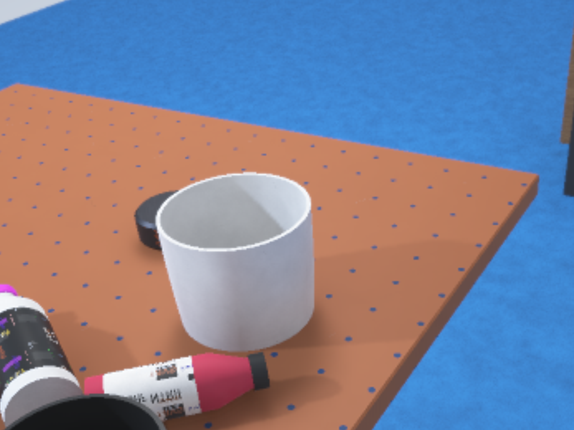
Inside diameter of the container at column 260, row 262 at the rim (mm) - 132 mm
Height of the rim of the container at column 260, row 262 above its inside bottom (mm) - 106 mm
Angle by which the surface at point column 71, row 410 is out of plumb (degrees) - 1 degree
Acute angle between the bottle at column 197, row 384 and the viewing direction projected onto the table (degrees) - 81 degrees
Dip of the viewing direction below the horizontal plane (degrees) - 30 degrees
